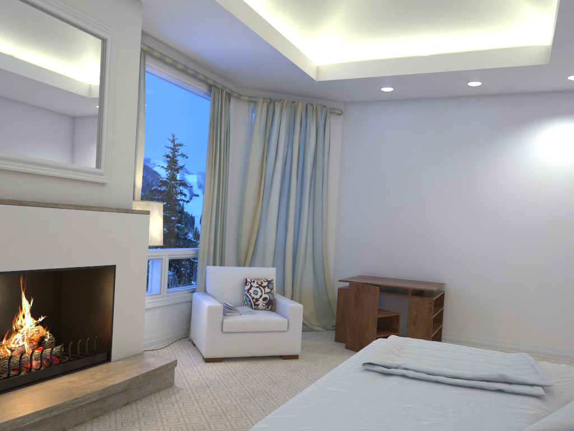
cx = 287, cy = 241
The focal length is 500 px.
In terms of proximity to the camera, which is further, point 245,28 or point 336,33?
point 336,33

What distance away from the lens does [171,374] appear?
323cm

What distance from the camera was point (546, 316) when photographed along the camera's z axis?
186 inches

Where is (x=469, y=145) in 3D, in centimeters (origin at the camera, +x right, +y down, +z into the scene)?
(184, -98, 500)

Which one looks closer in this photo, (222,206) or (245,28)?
(245,28)

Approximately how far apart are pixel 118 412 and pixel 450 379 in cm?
183

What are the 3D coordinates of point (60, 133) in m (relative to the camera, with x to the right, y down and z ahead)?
(-1.26, -0.60, 2.76)

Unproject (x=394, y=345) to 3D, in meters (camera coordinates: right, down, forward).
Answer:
(0.49, 0.47, 2.25)

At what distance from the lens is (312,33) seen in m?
4.48

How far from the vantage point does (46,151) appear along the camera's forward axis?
269 cm

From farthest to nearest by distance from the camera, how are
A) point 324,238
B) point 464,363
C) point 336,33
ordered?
1. point 324,238
2. point 336,33
3. point 464,363

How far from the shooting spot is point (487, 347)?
492cm

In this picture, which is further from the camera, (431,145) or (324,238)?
(324,238)

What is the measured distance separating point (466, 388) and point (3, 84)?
252cm

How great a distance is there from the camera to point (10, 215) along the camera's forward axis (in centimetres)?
243

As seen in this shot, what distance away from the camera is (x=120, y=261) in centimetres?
313

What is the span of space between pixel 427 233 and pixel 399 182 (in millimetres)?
622

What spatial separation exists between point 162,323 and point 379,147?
291 centimetres

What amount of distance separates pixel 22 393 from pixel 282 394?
1496 millimetres

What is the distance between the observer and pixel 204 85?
462 cm

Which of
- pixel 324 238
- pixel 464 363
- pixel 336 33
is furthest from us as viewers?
pixel 324 238

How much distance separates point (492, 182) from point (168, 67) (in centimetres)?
323

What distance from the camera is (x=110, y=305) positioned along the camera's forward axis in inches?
122
